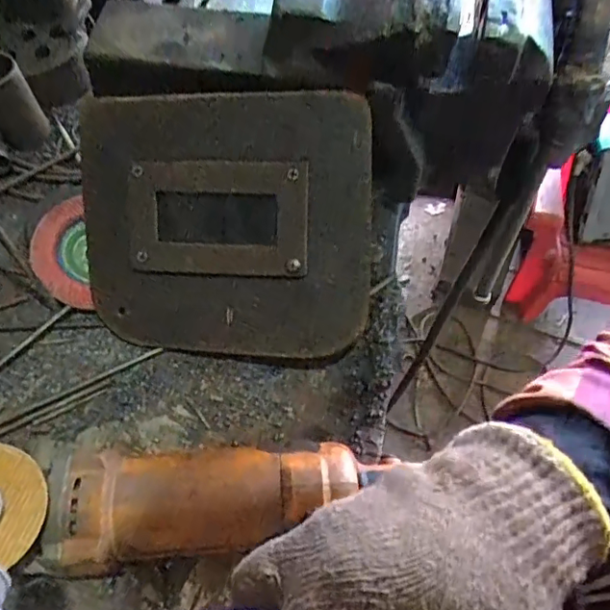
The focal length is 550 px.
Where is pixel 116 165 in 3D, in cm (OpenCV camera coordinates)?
(-13.8, -10.3, 40.7)

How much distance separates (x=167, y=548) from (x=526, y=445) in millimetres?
223

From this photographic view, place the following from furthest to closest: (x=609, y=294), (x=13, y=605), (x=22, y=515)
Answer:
(x=609, y=294), (x=13, y=605), (x=22, y=515)

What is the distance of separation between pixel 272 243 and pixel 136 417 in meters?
0.168

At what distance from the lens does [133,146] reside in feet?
1.318

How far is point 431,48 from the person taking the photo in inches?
12.50

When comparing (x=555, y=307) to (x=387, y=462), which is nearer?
(x=387, y=462)

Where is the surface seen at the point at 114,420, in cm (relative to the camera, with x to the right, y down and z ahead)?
(-14.4, 8.7, 41.8)

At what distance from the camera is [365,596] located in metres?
0.185

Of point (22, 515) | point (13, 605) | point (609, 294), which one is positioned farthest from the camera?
point (609, 294)

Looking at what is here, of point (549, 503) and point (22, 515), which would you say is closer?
point (549, 503)

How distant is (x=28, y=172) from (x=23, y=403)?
8.71 inches

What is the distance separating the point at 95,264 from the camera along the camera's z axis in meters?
0.433

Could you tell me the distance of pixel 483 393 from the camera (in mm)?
1366

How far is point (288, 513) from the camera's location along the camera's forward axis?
13.05 inches

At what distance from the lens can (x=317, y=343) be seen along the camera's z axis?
1.338 feet

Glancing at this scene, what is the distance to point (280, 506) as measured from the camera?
0.332 meters

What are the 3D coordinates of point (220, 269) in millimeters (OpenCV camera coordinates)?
(-62, -26, 411)

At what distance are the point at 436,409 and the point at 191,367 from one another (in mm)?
973

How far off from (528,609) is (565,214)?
1.113m

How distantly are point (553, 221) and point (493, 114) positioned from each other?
939 millimetres

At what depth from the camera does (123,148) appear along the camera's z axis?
0.404 m
